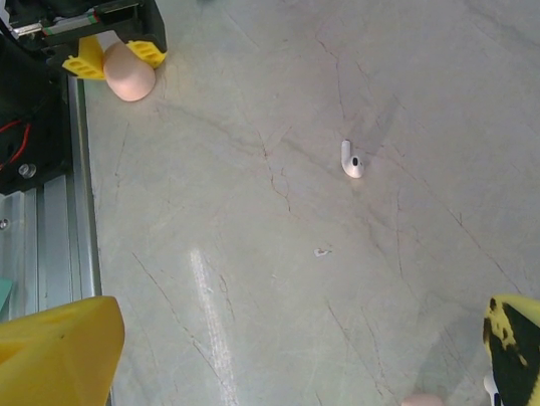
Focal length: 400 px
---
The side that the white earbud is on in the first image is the right.
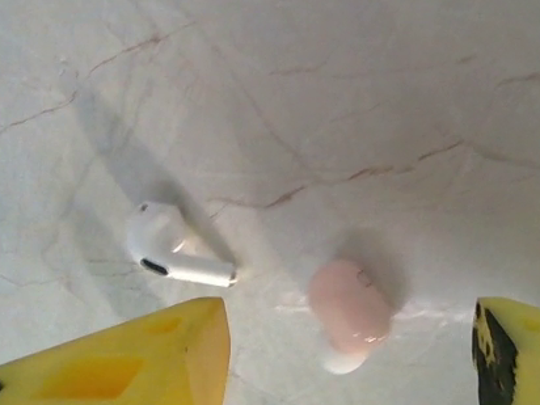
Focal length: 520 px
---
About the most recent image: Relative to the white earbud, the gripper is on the right.
